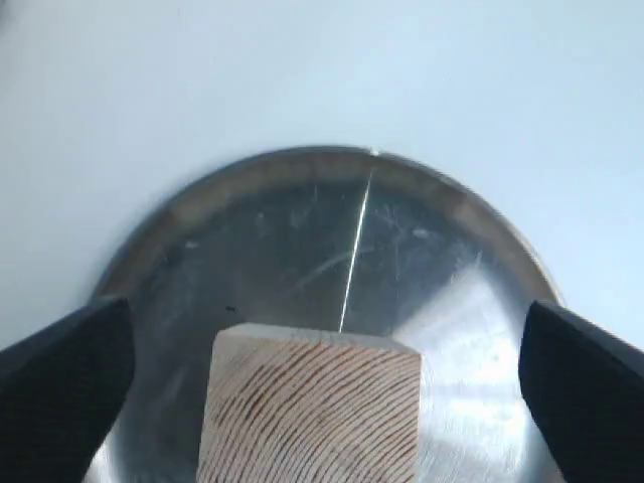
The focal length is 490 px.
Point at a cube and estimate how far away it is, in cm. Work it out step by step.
Pixel: (313, 413)
Opposite edges: (205, 404), (421, 404)
Span in the image = 421 - 205 = 216 px
True span: about 8.1 cm
Distance = focal length * true span / span in the image = 490 * 8.1 / 216 = 18.4 cm
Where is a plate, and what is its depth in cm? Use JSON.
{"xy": [303, 222], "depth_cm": 27.5}
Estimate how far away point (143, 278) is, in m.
0.270
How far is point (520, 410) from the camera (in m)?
0.100
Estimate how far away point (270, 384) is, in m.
0.188
